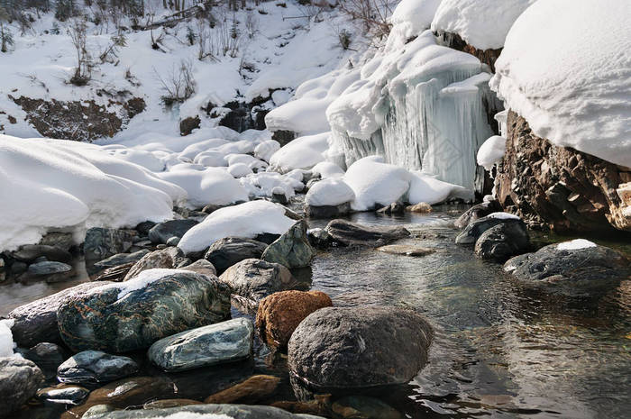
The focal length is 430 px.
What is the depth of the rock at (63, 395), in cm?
269.9
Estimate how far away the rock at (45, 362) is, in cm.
333.2
